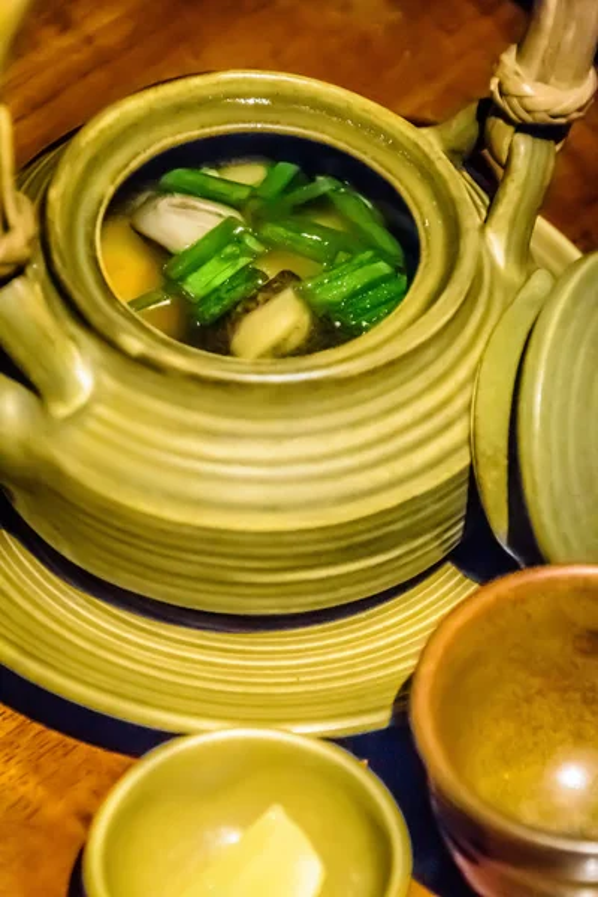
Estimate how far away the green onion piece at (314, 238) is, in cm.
57.8
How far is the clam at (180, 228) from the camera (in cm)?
56.8
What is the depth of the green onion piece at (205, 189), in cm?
57.0
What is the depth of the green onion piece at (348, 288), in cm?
56.2
